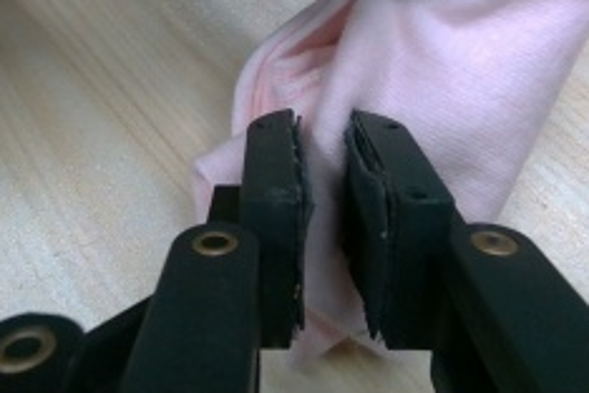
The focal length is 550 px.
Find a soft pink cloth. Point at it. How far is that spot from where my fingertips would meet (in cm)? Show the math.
Where the fingertips would meet: pixel (316, 157), depth ≈ 11.2 cm
Soft pink cloth: pixel (446, 56), depth ≈ 8.9 cm
Forward = object depth - fingertip depth = 8.9 - 11.2 = -2.3 cm
Right of the fingertips ≈ 1.9 cm
Down from the fingertips ≈ -1.8 cm
Distance = √(forward² + right² + down²) = √((-2.3)² + 1.9² + (-1.8)²) = 3.5 cm
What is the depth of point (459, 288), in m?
0.063
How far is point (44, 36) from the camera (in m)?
0.144
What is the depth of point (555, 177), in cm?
12.3
